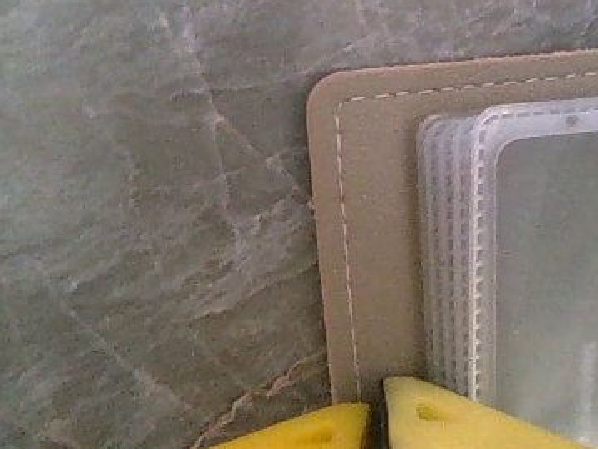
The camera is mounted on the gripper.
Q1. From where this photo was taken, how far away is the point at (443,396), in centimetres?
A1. about 8.4 centimetres

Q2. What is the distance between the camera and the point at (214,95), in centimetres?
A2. about 8.3 centimetres

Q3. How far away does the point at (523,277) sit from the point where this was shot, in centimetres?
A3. about 8.5 centimetres

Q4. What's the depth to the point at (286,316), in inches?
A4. about 3.6 inches

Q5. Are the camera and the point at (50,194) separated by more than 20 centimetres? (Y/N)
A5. N

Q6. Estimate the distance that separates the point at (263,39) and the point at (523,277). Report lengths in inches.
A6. about 1.8 inches

